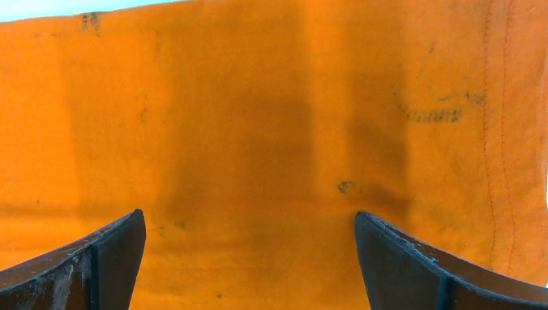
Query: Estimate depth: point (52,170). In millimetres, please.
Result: About 168 mm from the camera.
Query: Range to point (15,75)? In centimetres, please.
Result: Approximately 16.6 cm.
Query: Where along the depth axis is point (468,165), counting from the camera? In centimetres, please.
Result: Depth: 14.4 cm.
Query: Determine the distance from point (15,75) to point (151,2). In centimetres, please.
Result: Roughly 7.8 cm in a straight line.
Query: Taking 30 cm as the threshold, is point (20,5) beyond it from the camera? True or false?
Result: False.
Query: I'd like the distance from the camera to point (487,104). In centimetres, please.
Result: About 14.2 cm from the camera.
